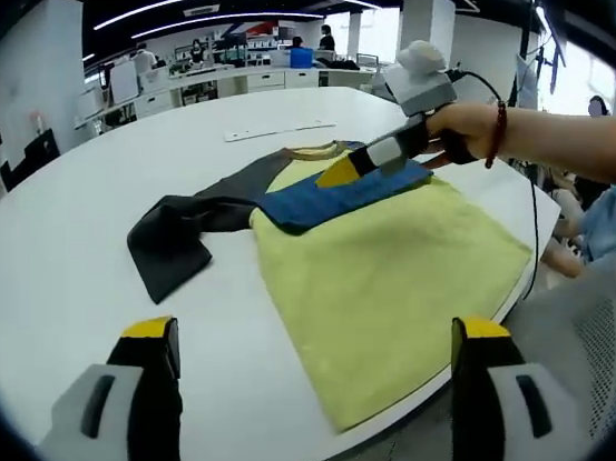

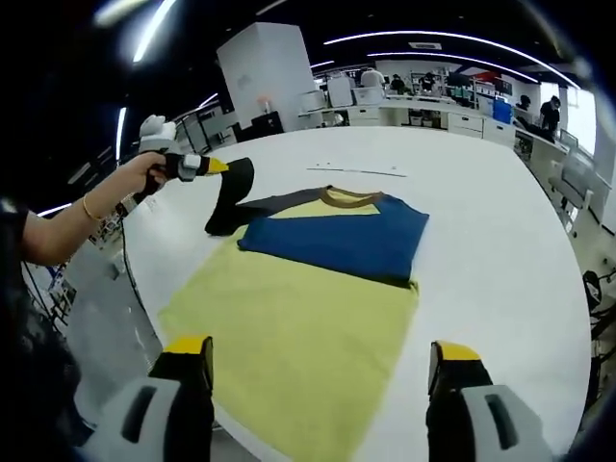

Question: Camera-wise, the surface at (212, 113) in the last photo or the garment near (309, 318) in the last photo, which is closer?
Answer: the garment near (309, 318) in the last photo

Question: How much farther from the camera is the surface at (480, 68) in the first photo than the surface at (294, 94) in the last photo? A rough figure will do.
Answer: 0.58 m

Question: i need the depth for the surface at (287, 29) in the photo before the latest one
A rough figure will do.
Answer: 3.88 m

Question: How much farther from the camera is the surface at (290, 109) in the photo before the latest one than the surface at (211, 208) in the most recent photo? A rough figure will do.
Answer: 0.14 m

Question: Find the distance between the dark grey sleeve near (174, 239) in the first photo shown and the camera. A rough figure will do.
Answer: 0.25 m

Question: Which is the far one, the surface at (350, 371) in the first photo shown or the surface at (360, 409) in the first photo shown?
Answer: the surface at (350, 371) in the first photo shown

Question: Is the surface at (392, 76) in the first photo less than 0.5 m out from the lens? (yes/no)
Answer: yes

